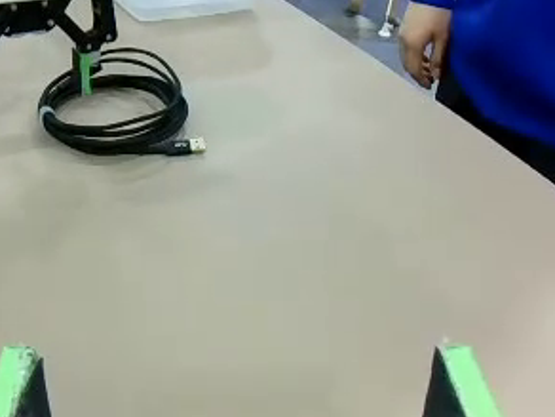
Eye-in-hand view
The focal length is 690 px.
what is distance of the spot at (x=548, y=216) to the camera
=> 55.8 cm from the camera.
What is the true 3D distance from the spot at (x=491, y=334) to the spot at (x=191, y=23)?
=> About 53.4 cm, straight-line.
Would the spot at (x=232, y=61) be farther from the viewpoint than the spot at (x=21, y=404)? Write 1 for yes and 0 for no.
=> 1
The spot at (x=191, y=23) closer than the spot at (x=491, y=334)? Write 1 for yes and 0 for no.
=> 0
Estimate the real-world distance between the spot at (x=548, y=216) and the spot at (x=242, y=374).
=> Looks like 31.3 cm.
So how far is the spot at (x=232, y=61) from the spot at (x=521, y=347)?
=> About 43.9 cm, straight-line.
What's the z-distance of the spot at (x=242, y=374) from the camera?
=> It's roughly 39.8 cm from the lens.
